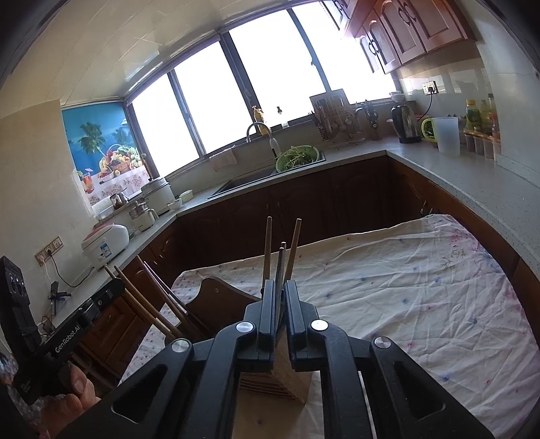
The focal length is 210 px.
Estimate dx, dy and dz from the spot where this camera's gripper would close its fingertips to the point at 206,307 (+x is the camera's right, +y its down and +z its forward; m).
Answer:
(-0.082, 0.053, 0.097)

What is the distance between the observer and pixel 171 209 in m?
1.52

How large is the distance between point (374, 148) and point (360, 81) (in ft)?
2.82

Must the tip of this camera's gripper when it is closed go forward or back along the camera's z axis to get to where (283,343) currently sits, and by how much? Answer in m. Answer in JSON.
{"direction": "forward", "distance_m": 0.043}

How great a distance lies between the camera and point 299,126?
1448 millimetres

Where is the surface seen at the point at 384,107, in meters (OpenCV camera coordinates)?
(0.816, -0.920, 1.186)

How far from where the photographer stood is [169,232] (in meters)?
1.29

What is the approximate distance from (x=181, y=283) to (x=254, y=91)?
5.498ft

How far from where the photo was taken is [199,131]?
1.79 meters

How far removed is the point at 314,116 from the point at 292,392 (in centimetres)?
150.5

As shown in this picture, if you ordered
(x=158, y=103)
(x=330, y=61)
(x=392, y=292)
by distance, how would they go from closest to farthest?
(x=392, y=292)
(x=330, y=61)
(x=158, y=103)

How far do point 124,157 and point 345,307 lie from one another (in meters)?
2.31

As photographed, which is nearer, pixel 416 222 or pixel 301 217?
pixel 416 222

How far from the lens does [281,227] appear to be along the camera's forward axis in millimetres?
1287

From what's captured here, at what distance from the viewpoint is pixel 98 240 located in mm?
902

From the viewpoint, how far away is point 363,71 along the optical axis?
1.24 m

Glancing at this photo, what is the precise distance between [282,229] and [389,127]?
1.07m

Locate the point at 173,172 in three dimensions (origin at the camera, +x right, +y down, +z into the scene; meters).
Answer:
(-1.051, -0.615, 1.930)

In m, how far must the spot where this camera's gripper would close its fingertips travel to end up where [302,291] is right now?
0.28

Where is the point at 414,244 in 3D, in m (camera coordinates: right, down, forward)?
(0.295, 0.027, 0.366)

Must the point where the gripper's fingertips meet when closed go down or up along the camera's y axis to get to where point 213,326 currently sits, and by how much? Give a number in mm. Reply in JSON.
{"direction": "down", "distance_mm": 85}

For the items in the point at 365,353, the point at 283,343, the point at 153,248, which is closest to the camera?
the point at 365,353

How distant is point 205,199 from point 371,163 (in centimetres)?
108.4

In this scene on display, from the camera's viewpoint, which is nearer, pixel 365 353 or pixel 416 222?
pixel 365 353

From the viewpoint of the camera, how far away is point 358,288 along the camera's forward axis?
0.35m

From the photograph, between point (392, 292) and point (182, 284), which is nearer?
point (392, 292)

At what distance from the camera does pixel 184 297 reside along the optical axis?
1.681 ft
